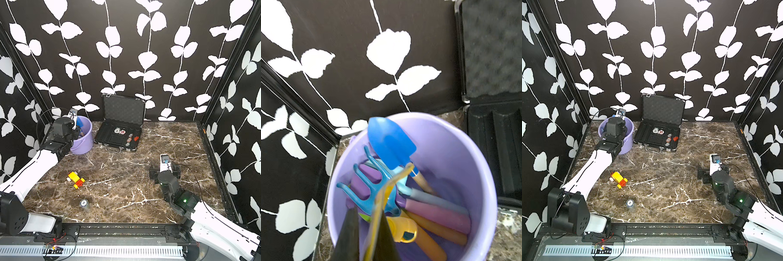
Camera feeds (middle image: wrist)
Question: distance from the spot at pixel (417, 208) to the purple scoop at pixel (372, 172)? [cm] Reply in plain English.
Answer: Close to 9.1 centimetres.

Question: Is the spot at pixel (417, 208) at less than 20 centimetres from the camera?
Answer: no

Question: is the spot at pixel (378, 80) more distant from the lens than the purple scoop at pixel (372, 172)
Answer: yes

Question: What's the spatial distance between the spot at pixel (340, 186) and the spot at pixel (286, 151)? [cm] Reply in plain English.
Answer: Close to 26.1 centimetres.

Question: Looking at this photo, what's the depth of the spot at pixel (292, 170)? [cm] Reply in plain English.
Answer: Depth: 40.7 centimetres.

Question: Which sits in front relative to the camera, the spot at pixel (337, 253) or the spot at pixel (366, 181)? Reply in plain English.
Answer: Looks like the spot at pixel (337, 253).

Question: 30 centimetres: is the spot at pixel (286, 151) farther than that from the camera?
Answer: yes

